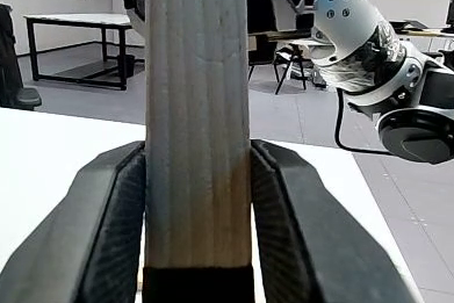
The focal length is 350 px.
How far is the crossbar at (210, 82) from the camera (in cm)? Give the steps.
Physical span ≈ 2.7 cm
Endpoints: (146, 82), (247, 82)
Apparent span = 247 - 146 = 101 px
Distance = focal length · physical span / apparent span = 350 · 2.7 / 101 = 9.4 cm
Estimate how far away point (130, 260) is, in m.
0.07
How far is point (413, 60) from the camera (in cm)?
28.1
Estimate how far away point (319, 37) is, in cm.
28.3
